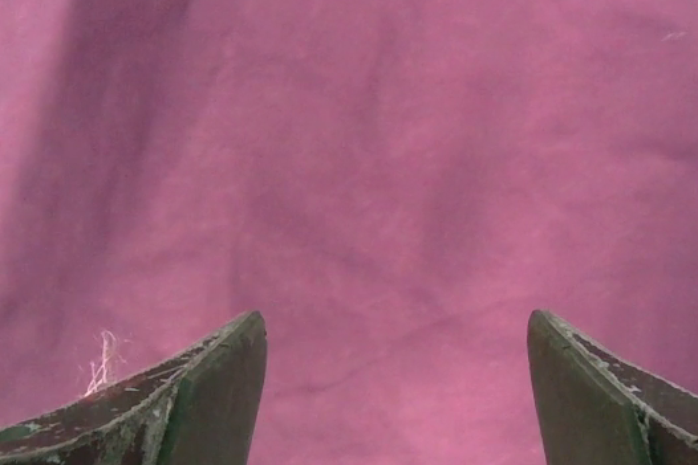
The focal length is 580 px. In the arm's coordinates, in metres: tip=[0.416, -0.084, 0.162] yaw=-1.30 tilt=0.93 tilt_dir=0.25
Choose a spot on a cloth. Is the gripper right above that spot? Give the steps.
Cloth: at (393, 133)
Spot straight below the gripper: (391, 303)
Offset right in the image ≈ 0.000 m
Offset up in the image ≈ 0.087 m
Image right, in the arm's axes = (cos(yaw), sin(yaw)) = (cos(-1.30), sin(-1.30)) = (0.267, -0.964)
Image up, in the arm's axes = (-sin(yaw), cos(yaw)) = (0.964, 0.267)
Move = offset right × image right + offset up × image up = 0.000 × (0.267, -0.964) + 0.087 × (0.964, 0.267) = (0.084, 0.023) m
New position = tip + move = (0.416, -0.084) + (0.084, 0.023) = (0.500, -0.061) m
Length of the move = √(0.084² + 0.023²) = 0.087 m
Lined up (within 0.02 m)? 0.087 ≥ 0.02, so no
